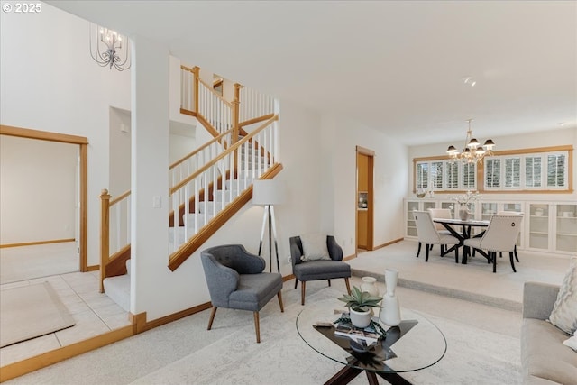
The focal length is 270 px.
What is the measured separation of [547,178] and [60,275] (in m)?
9.38

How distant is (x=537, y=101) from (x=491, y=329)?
3492mm

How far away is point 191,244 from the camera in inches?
118

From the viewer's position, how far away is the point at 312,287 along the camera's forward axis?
3891 millimetres

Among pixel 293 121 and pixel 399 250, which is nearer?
pixel 293 121

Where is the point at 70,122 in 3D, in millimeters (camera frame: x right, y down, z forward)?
(-3424, -1106, 4215)

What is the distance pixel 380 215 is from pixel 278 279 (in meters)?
3.98

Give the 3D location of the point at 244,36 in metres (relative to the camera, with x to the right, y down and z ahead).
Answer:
(-0.41, -1.45, 2.48)

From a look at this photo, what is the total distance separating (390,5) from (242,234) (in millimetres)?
2882

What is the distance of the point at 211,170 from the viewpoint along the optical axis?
16.3ft

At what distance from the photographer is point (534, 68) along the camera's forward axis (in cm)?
298

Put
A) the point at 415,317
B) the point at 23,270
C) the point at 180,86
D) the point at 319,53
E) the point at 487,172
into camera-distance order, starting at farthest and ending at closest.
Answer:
the point at 487,172 > the point at 180,86 > the point at 23,270 > the point at 319,53 > the point at 415,317

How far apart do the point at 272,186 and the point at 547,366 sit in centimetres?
273

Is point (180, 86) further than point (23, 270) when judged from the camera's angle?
Yes

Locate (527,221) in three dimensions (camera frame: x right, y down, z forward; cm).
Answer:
(517, 62, 579)

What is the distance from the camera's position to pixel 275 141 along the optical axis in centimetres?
414

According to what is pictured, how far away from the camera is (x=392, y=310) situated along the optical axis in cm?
188

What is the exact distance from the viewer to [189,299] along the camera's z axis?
2.97 m

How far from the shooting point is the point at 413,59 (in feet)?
9.30

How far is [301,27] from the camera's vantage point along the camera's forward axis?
232 centimetres

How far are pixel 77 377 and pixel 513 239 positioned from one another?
5693 millimetres

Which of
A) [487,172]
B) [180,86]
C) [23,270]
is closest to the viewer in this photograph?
[23,270]

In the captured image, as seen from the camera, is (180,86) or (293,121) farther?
(180,86)
